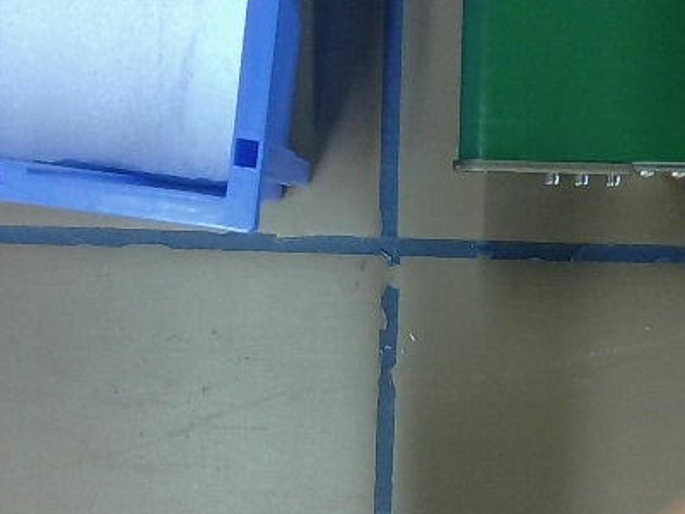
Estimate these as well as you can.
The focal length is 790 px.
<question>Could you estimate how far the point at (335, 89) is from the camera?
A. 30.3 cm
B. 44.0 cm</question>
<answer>B. 44.0 cm</answer>
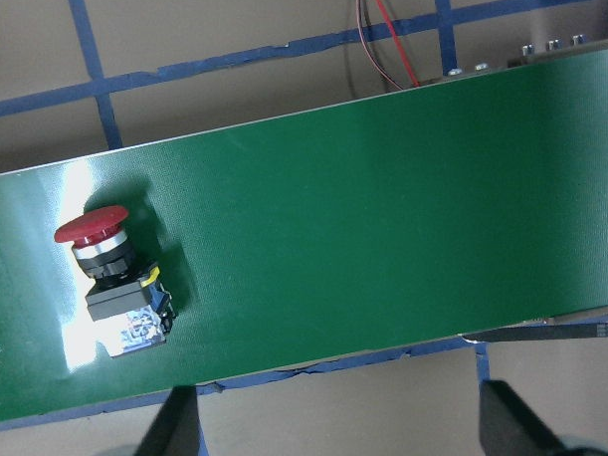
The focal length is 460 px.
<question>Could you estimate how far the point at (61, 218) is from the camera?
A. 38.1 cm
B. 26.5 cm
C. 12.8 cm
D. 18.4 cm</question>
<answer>B. 26.5 cm</answer>
